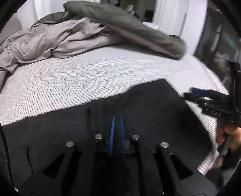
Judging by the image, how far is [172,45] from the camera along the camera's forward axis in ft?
1.577

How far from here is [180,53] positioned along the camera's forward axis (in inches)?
20.52

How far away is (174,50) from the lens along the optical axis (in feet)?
1.635

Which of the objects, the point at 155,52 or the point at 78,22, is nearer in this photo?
the point at 78,22

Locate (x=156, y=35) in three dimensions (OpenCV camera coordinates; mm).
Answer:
(225, -372, 442)

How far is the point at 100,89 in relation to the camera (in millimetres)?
301

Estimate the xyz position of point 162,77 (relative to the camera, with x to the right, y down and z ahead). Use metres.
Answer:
(0.203, -0.088, 0.392)

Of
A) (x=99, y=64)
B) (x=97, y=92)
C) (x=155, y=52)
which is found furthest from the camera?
(x=155, y=52)

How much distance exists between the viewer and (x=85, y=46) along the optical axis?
46.7cm

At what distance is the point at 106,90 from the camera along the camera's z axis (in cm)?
29.9

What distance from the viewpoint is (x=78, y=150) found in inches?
2.45

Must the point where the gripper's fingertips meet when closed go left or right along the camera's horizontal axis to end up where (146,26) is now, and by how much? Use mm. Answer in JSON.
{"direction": "right", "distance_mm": 173}

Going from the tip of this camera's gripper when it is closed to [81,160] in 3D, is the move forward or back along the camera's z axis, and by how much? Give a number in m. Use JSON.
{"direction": "back", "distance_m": 0.080}

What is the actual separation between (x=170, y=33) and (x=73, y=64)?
204.4cm

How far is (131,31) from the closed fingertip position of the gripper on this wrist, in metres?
0.510

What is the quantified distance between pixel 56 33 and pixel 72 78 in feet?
1.146

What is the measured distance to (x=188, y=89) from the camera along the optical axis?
0.376 m

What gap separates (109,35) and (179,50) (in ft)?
1.656

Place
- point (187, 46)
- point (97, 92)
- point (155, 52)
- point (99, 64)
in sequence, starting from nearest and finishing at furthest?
point (97, 92) → point (99, 64) → point (155, 52) → point (187, 46)

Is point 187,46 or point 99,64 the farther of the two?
point 187,46

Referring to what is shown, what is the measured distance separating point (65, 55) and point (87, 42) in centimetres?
15.6

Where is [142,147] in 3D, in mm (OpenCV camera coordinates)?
(20, 43, 70)

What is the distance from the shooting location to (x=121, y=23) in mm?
408

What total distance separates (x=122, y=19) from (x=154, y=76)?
0.376 metres

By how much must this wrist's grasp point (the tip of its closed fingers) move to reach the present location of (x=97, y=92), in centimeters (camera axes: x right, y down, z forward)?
(-6.8, -4.9, 15.9)

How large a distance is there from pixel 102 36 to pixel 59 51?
0.926ft

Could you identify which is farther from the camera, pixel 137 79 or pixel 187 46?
pixel 187 46
